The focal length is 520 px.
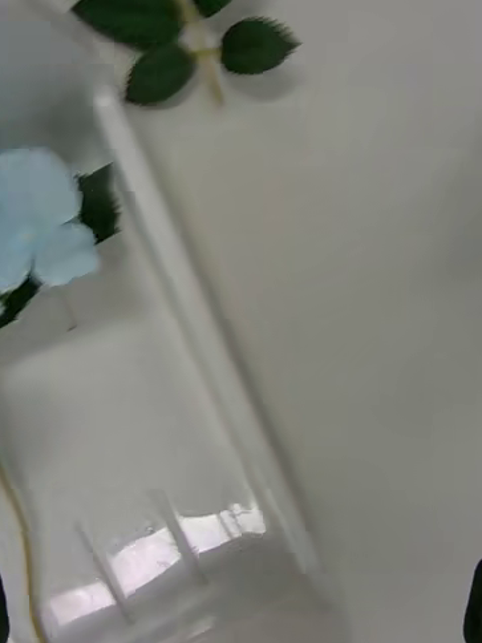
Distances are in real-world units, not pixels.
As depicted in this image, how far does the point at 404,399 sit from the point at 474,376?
0.054 m

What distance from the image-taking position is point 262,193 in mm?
314

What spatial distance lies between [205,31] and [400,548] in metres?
0.356

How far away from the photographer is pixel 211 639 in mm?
321

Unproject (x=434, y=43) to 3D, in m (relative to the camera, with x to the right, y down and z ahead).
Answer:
(0.122, -0.175, 0.324)

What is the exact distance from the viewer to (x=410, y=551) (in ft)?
1.188

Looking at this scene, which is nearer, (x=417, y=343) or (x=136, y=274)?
(x=136, y=274)

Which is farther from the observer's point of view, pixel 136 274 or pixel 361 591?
pixel 361 591

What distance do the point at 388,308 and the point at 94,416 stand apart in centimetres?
19.4

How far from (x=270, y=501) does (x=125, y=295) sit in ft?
0.468

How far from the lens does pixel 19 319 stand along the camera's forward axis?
28.5cm

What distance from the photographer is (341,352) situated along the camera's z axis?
33.5 centimetres

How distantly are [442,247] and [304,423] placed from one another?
0.146 metres

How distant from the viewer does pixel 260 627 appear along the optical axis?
0.317 meters

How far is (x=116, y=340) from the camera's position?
0.296 m

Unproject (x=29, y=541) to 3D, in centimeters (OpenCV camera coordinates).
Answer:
(-12.2, 12.8, 29.9)

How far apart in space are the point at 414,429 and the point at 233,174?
206mm

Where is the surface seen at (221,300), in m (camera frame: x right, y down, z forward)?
(-0.012, -0.012, 0.316)

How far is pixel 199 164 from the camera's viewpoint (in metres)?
0.305

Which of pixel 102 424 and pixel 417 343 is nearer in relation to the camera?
pixel 102 424

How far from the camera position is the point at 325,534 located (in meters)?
0.348
